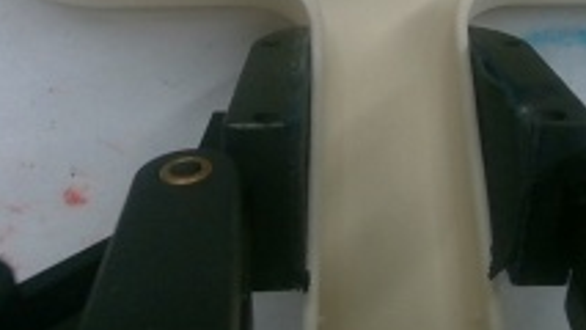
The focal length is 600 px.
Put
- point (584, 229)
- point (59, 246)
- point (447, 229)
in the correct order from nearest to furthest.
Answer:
1. point (584, 229)
2. point (447, 229)
3. point (59, 246)

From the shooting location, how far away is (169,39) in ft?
0.408

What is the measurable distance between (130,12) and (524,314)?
0.097 metres

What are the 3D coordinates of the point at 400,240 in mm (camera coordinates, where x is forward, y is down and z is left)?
(97, 12, -18)

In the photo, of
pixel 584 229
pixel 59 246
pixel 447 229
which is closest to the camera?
pixel 584 229

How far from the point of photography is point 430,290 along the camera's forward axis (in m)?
0.095

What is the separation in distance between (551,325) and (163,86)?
0.283 ft

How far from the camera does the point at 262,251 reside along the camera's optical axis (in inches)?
2.92

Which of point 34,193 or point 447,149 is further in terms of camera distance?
point 34,193

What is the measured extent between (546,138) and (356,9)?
0.051 m

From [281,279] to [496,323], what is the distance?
0.036 metres

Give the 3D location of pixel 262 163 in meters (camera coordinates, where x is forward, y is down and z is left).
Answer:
(0.072, 0.000, 0.003)

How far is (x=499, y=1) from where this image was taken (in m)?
0.102

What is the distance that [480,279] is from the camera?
0.092 meters

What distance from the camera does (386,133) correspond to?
0.334 ft

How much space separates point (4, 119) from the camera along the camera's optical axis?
0.407 ft

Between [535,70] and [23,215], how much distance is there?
9.6 centimetres

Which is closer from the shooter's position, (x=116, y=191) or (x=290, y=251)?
(x=290, y=251)

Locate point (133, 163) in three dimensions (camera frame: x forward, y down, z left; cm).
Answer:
(12.0, -0.1, 3.0)

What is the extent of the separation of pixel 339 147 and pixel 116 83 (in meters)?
0.050

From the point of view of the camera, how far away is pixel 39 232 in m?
0.119

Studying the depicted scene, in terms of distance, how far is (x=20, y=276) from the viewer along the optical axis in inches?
4.63

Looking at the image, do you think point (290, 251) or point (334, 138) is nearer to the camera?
point (290, 251)
